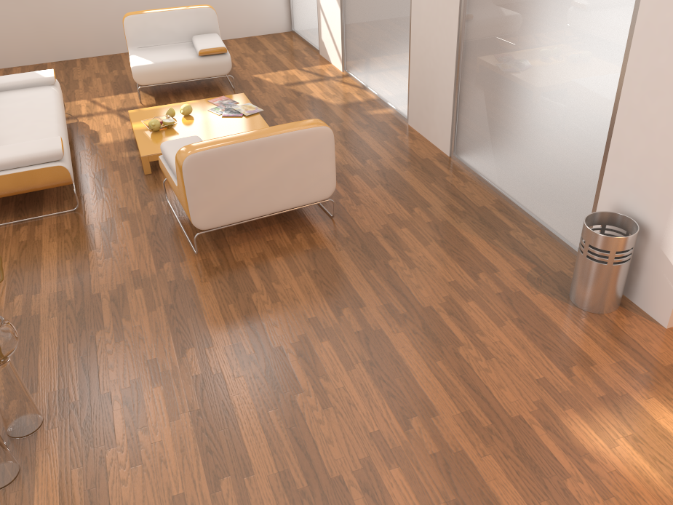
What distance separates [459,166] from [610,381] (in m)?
2.21

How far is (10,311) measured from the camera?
341 cm

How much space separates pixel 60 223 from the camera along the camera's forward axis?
164 inches

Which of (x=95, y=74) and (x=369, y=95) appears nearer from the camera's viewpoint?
(x=369, y=95)

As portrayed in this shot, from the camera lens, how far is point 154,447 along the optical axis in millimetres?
2618

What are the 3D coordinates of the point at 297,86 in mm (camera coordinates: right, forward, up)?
(-383, 6271, 1620)

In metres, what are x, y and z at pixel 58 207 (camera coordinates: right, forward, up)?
(-1.88, 4.36, 0.31)

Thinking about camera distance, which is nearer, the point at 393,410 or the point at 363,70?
the point at 393,410

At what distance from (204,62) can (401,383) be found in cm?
419

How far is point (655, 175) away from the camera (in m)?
2.97

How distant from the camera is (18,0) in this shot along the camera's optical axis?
6.83 metres

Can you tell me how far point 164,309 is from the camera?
3.38 metres

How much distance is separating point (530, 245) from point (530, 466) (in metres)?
1.60

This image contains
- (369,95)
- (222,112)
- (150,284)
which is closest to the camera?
(150,284)

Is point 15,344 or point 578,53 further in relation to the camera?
point 578,53

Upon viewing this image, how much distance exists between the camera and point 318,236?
3.94m

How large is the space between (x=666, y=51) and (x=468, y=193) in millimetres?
1728

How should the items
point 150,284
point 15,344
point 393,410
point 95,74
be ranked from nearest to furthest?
point 15,344 < point 393,410 < point 150,284 < point 95,74

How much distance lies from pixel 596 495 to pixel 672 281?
117cm

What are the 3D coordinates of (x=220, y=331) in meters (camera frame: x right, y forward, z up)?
(-0.58, 3.22, -0.39)

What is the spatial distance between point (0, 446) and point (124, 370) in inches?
26.2

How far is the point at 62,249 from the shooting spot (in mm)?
3904

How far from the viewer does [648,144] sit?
2.96m
